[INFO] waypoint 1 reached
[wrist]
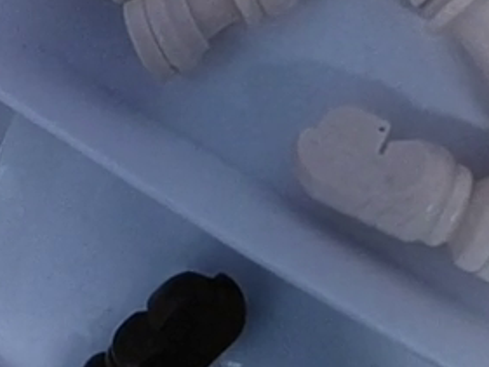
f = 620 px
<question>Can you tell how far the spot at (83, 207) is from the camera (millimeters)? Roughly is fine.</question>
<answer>about 120 mm</answer>
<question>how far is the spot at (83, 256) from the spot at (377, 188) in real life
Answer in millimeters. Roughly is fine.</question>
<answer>about 63 mm</answer>
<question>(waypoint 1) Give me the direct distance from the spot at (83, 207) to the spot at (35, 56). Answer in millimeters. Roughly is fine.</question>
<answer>about 31 mm</answer>
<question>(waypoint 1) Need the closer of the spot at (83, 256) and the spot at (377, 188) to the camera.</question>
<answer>the spot at (377, 188)</answer>
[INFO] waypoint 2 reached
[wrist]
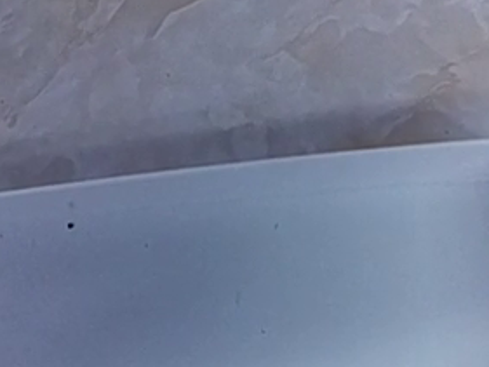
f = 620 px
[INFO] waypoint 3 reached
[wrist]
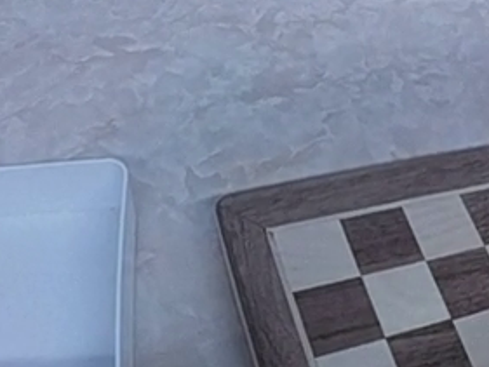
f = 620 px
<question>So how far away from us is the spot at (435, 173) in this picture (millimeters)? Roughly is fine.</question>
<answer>about 290 mm</answer>
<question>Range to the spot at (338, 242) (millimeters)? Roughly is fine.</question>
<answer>about 267 mm</answer>
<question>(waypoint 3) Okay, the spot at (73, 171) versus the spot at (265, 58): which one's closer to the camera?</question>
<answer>the spot at (73, 171)</answer>
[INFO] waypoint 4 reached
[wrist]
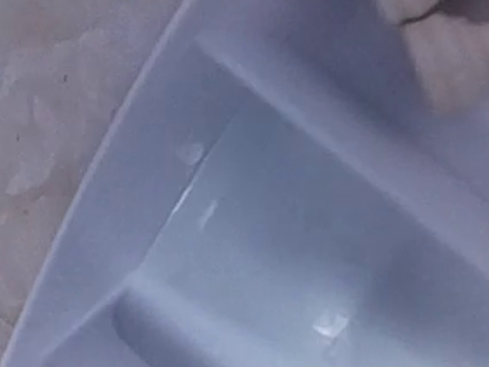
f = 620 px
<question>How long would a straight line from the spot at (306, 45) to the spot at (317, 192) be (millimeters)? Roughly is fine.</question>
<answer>about 27 mm</answer>
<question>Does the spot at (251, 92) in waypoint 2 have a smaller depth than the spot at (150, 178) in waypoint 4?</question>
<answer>nope</answer>
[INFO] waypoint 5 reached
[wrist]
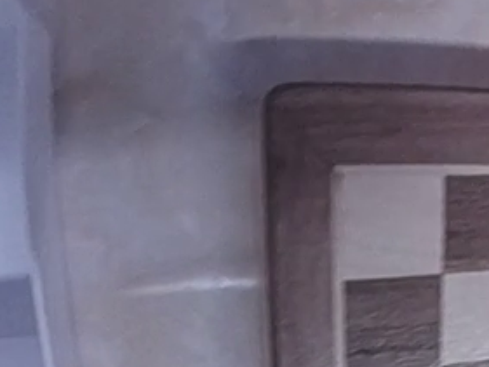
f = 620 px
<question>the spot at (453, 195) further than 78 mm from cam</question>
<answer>yep</answer>
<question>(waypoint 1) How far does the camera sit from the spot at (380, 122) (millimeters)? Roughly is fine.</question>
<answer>about 94 mm</answer>
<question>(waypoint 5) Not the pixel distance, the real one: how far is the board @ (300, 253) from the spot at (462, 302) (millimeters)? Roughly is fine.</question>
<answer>about 53 mm</answer>
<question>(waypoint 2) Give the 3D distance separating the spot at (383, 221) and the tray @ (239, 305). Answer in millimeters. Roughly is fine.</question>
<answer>about 57 mm</answer>
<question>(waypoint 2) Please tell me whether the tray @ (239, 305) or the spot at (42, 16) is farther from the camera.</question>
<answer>the spot at (42, 16)</answer>
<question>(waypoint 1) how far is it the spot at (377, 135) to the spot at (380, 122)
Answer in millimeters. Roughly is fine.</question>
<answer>about 2 mm</answer>
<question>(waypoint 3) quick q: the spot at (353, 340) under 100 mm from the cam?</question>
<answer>nope</answer>
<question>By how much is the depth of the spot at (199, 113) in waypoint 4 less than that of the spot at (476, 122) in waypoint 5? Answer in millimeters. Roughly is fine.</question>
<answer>59 mm</answer>
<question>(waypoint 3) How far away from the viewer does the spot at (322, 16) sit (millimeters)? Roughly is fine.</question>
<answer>about 397 mm</answer>
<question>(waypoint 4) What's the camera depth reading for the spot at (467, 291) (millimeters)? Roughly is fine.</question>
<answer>about 105 mm</answer>
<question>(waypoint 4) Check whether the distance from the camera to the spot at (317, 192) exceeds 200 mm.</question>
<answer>nope</answer>
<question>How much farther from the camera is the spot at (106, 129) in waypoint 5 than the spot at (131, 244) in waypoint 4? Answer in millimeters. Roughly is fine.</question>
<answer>62 mm</answer>
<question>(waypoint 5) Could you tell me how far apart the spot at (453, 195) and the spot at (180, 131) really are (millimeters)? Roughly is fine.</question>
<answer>about 86 mm</answer>
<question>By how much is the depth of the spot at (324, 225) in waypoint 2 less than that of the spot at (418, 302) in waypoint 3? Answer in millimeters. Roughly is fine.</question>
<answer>42 mm</answer>
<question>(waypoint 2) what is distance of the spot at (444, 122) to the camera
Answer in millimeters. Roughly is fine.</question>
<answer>about 207 mm</answer>
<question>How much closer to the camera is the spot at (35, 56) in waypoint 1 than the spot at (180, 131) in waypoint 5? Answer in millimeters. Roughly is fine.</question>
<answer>81 mm</answer>
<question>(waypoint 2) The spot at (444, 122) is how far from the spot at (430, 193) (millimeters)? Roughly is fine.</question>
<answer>about 27 mm</answer>
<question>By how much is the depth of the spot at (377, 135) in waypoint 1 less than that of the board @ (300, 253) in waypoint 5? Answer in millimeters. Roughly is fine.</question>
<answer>78 mm</answer>
